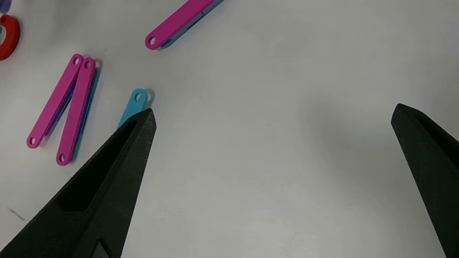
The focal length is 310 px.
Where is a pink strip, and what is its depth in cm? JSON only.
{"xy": [53, 105], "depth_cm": 37.4}
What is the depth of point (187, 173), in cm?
30.9
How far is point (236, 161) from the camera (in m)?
0.293
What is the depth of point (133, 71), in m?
0.354
